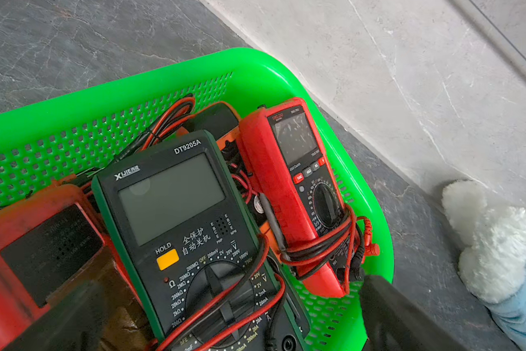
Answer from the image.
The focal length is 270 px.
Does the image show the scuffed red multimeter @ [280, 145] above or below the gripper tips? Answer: The scuffed red multimeter @ [280, 145] appears above the gripper tips in the image.
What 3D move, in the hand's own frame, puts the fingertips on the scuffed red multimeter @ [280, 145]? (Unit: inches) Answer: Shift 1.7 in to the right, 1.1 in down and 6.2 in forward.
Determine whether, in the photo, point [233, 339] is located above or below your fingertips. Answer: Point [233, 339] appears below the fingertips in the photo.
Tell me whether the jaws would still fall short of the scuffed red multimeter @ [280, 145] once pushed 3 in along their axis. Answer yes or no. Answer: yes
